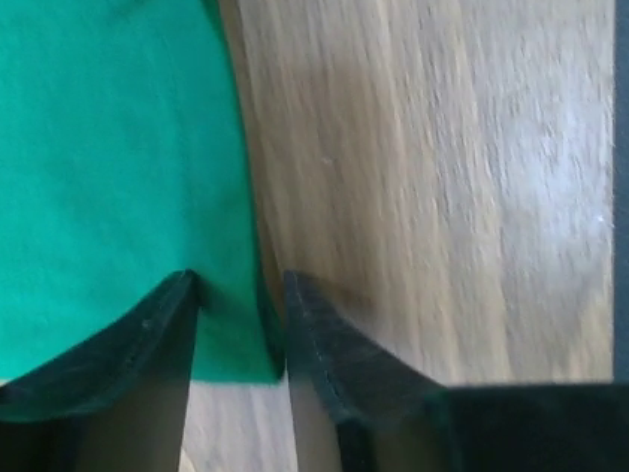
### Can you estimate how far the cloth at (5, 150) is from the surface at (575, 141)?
5.5 inches

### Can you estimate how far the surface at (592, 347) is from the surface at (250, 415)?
3.6 inches

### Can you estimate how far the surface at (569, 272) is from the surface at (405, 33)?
2.6 inches

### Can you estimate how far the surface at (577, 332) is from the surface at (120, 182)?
4.6 inches

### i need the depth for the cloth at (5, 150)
5.8 inches

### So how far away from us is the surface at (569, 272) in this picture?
5.5 inches

